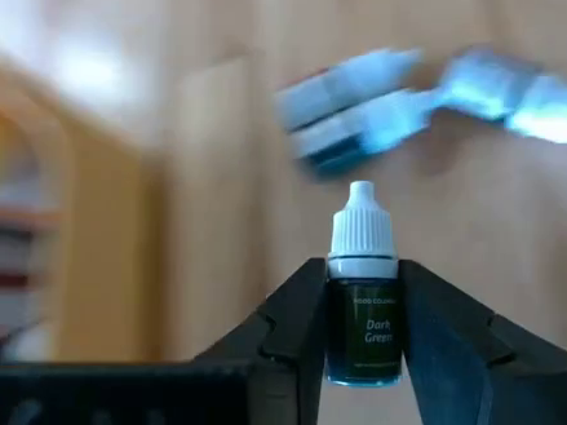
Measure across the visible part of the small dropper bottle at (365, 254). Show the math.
Physical span ~ 4.8 cm
Edge pixels: (365, 181), (365, 385)
Apparent span = 385 - 181 = 204 px
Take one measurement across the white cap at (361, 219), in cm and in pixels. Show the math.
Physical span ~ 1.4 cm
Edge pixels: (333, 219), (390, 219)
Apparent span = 390 - 333 = 57 px
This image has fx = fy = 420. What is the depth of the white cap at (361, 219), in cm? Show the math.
Distance from the camera = focal length * physical span / apparent span = 420 * 1.4 / 57 = 10.3 cm
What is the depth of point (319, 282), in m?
0.09
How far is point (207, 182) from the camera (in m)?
0.18
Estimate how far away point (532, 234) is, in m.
0.12
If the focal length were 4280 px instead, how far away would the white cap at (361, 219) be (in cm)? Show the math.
Distance from the camera = focal length * physical span / apparent span = 4280 * 1.4 / 57 = 105.1 cm
